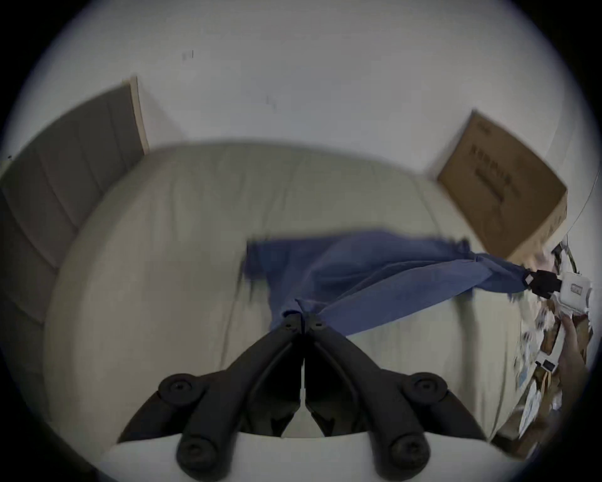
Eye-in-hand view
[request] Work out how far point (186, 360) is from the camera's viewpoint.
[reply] Approximately 175 millimetres.
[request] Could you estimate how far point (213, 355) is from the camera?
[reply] Approximately 190 millimetres.
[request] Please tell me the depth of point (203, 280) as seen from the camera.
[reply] Approximately 255 millimetres.
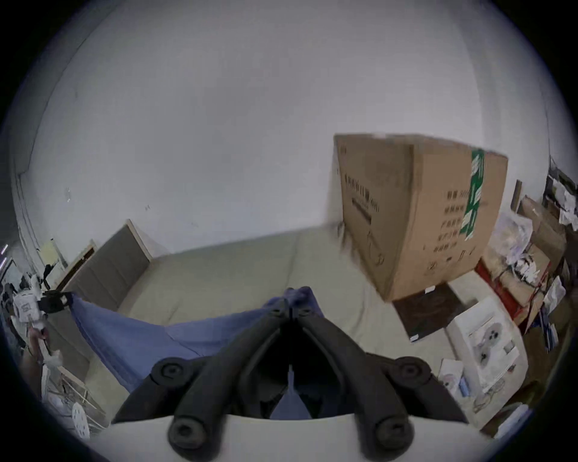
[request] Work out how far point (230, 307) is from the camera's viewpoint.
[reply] Approximately 616 millimetres.
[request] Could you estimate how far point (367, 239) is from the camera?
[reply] Approximately 632 millimetres.
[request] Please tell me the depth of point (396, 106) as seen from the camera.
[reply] Approximately 645 millimetres.
